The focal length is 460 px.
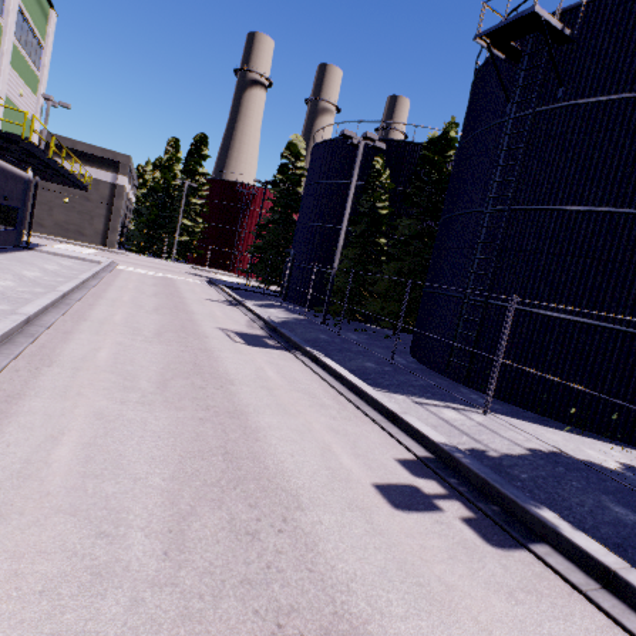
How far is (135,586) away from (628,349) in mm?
12399

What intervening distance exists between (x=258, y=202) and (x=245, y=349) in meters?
51.5

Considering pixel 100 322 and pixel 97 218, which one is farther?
pixel 97 218

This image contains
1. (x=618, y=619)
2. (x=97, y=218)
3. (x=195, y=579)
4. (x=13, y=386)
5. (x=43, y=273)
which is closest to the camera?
(x=195, y=579)

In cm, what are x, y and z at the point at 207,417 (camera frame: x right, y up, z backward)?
(-181, -167, -777)

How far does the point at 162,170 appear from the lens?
209 ft

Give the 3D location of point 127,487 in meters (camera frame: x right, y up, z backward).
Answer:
(-2.06, -1.86, -5.18)

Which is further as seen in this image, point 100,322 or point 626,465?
point 100,322

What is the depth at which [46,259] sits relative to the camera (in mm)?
27963

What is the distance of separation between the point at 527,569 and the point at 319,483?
271 centimetres

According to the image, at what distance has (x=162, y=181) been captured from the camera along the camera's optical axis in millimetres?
61729

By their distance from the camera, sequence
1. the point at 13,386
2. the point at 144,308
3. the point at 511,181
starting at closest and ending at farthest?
the point at 13,386 < the point at 511,181 < the point at 144,308

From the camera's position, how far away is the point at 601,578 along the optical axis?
4.77 meters

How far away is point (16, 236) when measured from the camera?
31976mm

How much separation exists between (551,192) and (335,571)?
12.8 metres

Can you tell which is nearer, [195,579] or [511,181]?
[195,579]

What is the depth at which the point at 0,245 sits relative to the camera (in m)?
29.0

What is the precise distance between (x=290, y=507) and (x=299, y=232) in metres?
31.6

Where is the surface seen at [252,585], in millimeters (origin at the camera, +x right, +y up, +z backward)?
(-546, -2308, -3950)

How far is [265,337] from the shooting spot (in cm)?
1709

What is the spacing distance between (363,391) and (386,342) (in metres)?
12.3

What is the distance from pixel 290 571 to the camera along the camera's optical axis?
4.21m

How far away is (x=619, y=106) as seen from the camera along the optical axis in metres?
11.9
